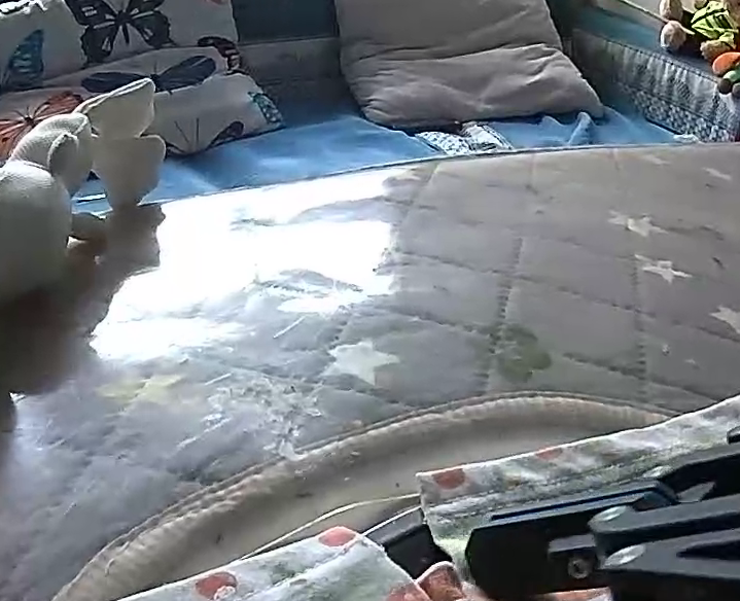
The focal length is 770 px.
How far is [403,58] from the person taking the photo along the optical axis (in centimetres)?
171.9

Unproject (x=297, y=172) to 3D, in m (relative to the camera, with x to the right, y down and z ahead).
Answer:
(-0.123, -0.228, 1.336)

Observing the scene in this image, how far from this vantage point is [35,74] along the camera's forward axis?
1.324m

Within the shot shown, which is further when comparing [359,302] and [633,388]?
[359,302]

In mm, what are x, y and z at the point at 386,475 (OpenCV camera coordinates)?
(5, 51, 218)

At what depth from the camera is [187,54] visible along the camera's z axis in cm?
148.8

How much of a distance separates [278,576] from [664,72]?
6.188ft

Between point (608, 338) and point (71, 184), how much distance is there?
232 millimetres

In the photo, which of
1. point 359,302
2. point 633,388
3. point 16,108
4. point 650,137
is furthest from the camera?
point 650,137

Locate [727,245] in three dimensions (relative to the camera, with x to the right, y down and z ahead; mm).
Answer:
(202, -39, 402)

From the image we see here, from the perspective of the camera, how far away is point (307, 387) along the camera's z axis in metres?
0.250

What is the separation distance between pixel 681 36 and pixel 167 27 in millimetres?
1228

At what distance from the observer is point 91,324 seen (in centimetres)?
27.3

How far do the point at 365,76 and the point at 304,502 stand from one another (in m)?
1.596

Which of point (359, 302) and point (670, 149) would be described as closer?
point (359, 302)

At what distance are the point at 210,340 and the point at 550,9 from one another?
6.389 ft

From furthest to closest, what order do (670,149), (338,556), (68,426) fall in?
(670,149)
(68,426)
(338,556)

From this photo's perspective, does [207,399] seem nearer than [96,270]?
Yes

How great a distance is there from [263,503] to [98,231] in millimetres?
179

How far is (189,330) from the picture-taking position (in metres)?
0.274

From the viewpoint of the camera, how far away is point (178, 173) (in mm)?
1303

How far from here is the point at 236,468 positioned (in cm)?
21.4

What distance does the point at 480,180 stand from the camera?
43.2cm
